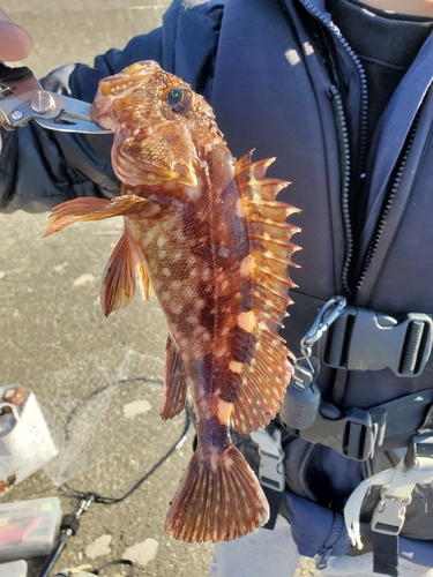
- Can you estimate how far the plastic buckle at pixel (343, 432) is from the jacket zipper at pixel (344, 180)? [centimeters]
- 20.2 centimeters
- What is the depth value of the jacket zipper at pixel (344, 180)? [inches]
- Estimated at 21.0 inches.
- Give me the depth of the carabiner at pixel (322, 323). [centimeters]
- The camera is 53.2 centimeters from the carabiner at pixel (322, 323).
